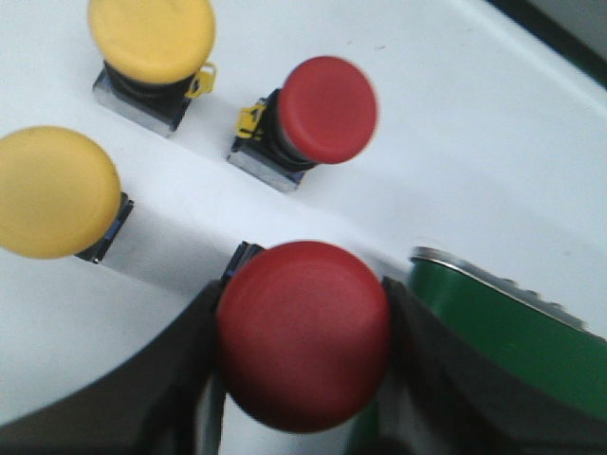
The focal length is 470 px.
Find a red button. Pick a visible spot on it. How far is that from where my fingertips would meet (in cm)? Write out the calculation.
Where the fingertips would meet: at (302, 340), depth ≈ 11.6 cm
Red button: at (304, 312), depth ≈ 9.7 cm
Ahead = object depth − fingertip depth = 9.7 − 11.6 = -1.9 cm
Right of the fingertips ≈ 0.1 cm
Down from the fingertips ≈ -1.1 cm
Distance = √(ahead² + right² + down²) = √((-1.9)² + 0.1² + (-1.1)²) = 2.2 cm
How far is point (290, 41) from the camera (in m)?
0.25
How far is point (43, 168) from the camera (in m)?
0.13
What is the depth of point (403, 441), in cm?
8.8
